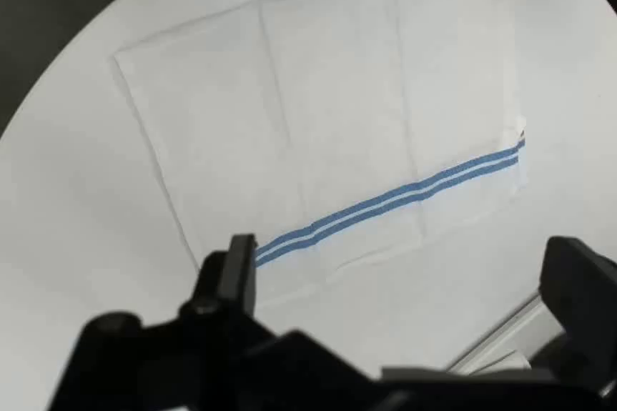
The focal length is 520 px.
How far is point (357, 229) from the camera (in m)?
0.602
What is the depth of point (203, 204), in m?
0.540
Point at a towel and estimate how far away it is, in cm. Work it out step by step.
Position in the image: (324, 98)
Edges: (165, 187), (512, 66)
Size in the image = sqrt((512 - 165)^2 + (187 - 66)^2) = 367 px
Real size ≈ 39.8 cm
Depth = focal length * real size / size in the image = 520 * 39.8 / 367 = 56.4 cm
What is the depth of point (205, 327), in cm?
10.9
